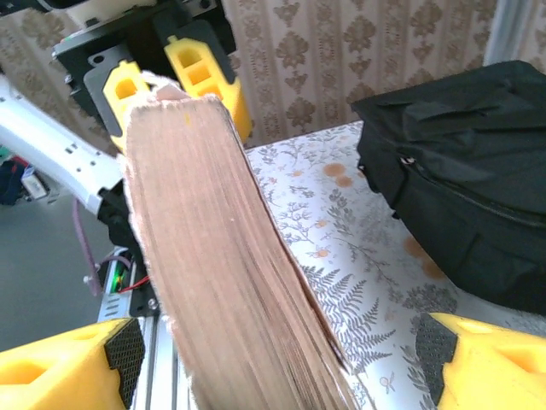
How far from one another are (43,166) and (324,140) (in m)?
0.49

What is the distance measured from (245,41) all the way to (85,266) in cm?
49.6

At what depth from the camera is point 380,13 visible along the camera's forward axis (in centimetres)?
65.2

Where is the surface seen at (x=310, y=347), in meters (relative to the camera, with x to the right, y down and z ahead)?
(0.008, 0.031, 0.073)

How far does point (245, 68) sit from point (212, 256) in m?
0.67

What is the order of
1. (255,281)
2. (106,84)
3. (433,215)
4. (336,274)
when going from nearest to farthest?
(255,281) → (106,84) → (433,215) → (336,274)

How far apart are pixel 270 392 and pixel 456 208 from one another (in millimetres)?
331

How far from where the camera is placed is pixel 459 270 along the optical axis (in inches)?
14.17

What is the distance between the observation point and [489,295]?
343 mm

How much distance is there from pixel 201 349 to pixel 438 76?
0.86 meters

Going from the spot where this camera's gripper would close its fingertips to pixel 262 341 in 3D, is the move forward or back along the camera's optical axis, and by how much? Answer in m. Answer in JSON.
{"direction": "back", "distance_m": 0.021}

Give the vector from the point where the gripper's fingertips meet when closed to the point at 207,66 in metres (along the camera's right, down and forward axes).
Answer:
(-0.035, -0.105, 0.073)

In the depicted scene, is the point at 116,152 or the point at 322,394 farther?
the point at 116,152

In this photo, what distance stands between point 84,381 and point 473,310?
410 millimetres

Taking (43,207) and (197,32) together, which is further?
(43,207)

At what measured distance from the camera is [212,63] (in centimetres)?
16.7

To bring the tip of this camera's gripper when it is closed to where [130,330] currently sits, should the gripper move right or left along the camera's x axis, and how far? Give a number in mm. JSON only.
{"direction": "left", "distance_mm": 40}

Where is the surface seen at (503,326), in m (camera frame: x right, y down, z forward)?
(0.245, 0.131, 0.354)

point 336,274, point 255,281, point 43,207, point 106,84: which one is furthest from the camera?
point 43,207

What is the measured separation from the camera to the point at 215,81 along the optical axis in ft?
0.54

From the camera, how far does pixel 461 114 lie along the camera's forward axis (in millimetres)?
442

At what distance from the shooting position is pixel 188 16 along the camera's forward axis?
0.586 feet

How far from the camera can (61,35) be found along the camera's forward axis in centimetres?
55.0

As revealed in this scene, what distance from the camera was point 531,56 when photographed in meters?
0.69

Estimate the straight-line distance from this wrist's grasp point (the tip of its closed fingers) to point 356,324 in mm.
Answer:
323

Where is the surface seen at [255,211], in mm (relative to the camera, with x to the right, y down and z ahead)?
(-4, 1, 71)

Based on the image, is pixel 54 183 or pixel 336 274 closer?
pixel 336 274
